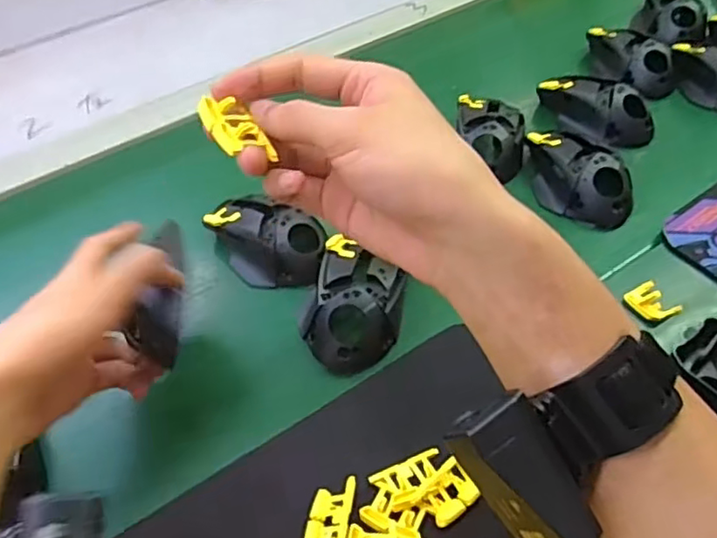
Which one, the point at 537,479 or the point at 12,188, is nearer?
the point at 537,479

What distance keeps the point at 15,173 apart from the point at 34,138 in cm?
5.4

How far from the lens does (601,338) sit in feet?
0.842

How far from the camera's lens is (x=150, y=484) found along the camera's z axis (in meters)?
0.415

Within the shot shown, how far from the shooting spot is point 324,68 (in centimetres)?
30.8

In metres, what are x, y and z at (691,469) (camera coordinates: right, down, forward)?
(0.130, 0.078, 0.245)

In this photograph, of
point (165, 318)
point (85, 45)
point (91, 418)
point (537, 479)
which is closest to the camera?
point (537, 479)

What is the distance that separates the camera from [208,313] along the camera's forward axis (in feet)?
1.566

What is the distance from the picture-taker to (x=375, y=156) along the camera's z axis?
0.264m

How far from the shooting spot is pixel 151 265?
1.121ft

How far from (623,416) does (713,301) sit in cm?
25.0

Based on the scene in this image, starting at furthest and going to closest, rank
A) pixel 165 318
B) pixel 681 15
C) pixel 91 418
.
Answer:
pixel 681 15, pixel 91 418, pixel 165 318

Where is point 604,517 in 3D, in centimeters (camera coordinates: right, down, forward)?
(10.4, 10.4, 26.3)

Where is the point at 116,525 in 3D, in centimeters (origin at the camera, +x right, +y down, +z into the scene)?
(-15.4, 16.4, 39.9)

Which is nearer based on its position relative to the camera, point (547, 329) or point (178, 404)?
point (547, 329)

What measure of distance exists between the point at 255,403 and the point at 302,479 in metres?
0.062

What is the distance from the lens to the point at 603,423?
24.9 cm

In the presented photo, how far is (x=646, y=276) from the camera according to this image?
460 mm

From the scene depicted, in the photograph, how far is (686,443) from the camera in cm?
24.9

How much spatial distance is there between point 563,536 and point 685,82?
527mm

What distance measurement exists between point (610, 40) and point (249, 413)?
1.688 feet

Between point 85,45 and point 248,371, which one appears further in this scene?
point 85,45

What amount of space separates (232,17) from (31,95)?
263 millimetres
